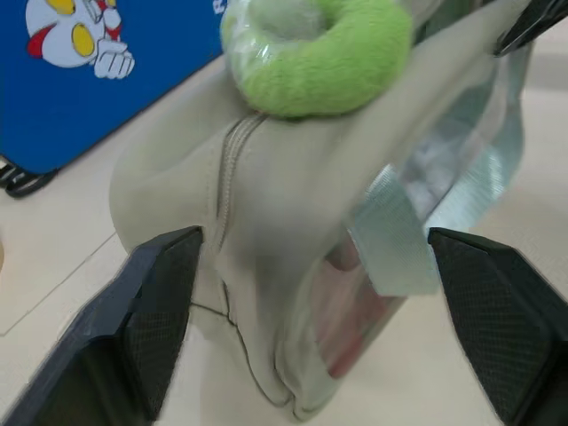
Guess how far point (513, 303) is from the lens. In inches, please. About 2.6 inches.
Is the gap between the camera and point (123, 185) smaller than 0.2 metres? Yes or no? Yes.
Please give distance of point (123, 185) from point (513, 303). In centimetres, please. About 11.5 centimetres.
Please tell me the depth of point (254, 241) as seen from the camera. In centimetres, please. About 10.4 centimetres.
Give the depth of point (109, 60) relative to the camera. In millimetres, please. About 342 millimetres.
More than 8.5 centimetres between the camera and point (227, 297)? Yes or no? Yes.
